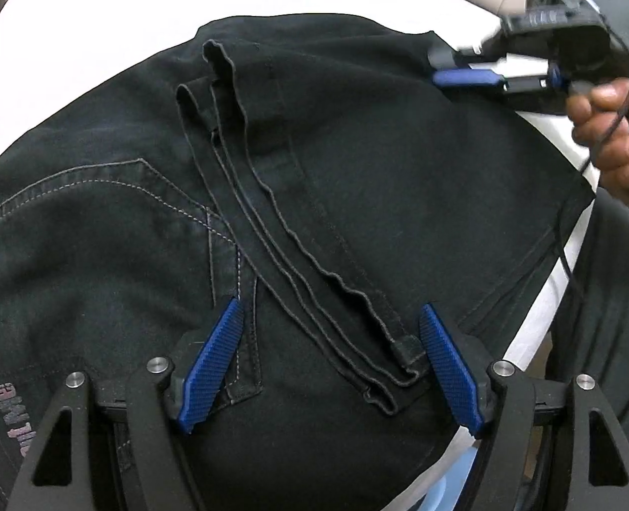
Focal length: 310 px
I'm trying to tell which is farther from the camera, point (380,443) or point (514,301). That's point (514,301).
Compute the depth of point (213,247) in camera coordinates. It's about 14.4 cm away.
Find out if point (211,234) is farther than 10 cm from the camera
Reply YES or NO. YES
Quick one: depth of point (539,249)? Estimated at 16.5 cm.
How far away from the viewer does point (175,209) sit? That's 14.3 cm.
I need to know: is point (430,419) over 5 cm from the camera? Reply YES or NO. YES
